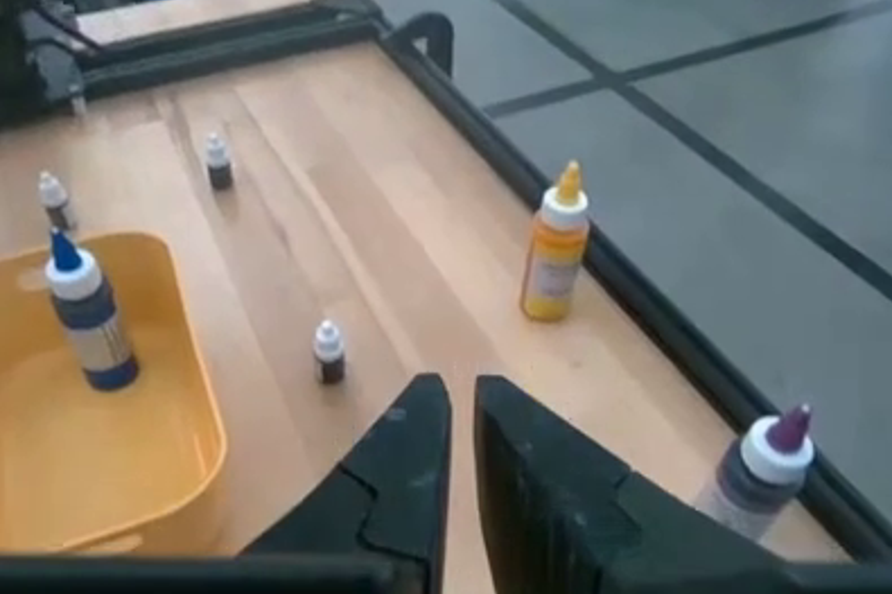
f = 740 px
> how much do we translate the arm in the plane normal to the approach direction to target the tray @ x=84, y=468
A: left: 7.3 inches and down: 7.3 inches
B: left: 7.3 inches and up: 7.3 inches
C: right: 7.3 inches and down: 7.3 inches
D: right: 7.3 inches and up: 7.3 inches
A
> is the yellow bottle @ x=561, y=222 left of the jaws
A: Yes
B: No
B
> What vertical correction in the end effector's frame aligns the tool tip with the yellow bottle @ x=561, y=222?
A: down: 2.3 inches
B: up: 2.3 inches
A
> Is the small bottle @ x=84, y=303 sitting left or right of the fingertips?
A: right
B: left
B
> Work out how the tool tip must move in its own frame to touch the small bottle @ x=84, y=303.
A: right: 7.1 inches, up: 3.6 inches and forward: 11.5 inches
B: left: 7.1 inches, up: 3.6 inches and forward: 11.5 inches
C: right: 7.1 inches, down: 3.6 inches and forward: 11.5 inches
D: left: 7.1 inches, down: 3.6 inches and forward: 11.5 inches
D
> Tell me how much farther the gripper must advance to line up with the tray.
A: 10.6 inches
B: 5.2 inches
A
